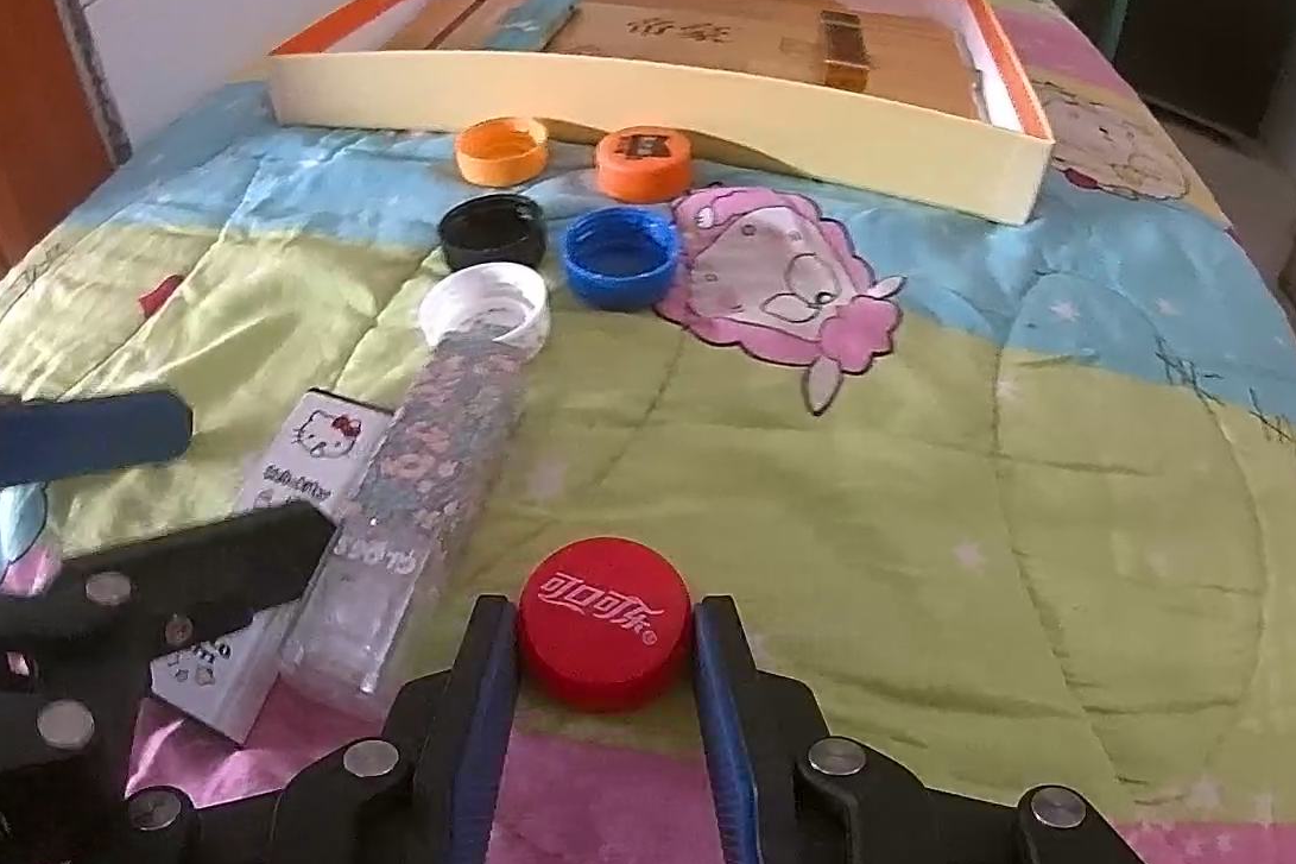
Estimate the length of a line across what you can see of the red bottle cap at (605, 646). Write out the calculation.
Physical size ≈ 3.1 cm
Opposite edges: (605, 537), (605, 714)
Size in pixels = 714 - 537 = 177 px
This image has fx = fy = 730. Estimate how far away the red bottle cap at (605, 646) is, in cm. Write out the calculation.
Distance = focal length · physical size / size in pixels = 730 · 3.1 / 177 = 12.8 cm
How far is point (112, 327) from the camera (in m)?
0.193
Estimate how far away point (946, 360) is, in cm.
17.4
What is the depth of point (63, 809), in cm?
5.7
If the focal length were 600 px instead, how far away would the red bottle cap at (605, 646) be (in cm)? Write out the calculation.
Distance = focal length · physical size / size in pixels = 600 · 3.1 / 177 = 10.5 cm
